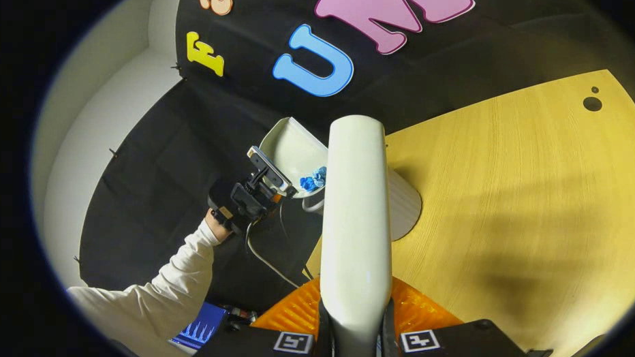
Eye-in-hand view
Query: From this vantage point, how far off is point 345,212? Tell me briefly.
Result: Estimated at 11 centimetres.
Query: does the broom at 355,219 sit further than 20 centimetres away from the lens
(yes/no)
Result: No
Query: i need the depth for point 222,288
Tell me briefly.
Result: Roughly 151 centimetres.
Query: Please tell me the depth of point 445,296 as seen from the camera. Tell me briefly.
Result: 47 centimetres, roughly.
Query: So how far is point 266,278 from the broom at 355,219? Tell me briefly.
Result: Estimated: 178 centimetres.
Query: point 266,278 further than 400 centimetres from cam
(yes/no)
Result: No
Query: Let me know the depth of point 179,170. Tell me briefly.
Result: About 166 centimetres.
